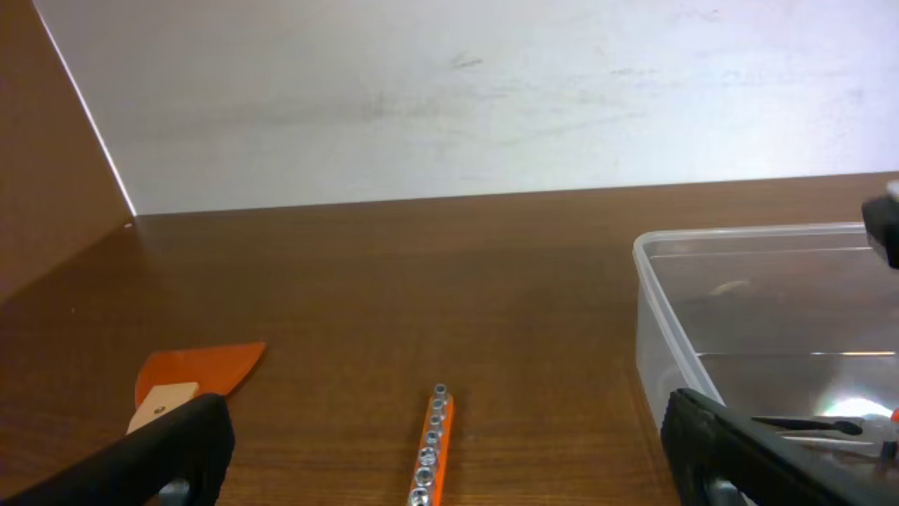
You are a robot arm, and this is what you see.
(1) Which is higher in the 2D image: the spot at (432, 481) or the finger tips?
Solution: In the 2D image, the finger tips appear higher than the spot at (432, 481).
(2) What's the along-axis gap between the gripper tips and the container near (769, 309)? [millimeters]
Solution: Around 196 mm forward.
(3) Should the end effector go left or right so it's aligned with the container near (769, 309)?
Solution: right
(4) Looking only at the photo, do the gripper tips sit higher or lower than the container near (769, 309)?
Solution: In the photo, the gripper tips appear lower than the container near (769, 309).
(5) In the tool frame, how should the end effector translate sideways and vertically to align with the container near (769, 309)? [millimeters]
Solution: Shift 222 mm right and 101 mm down.
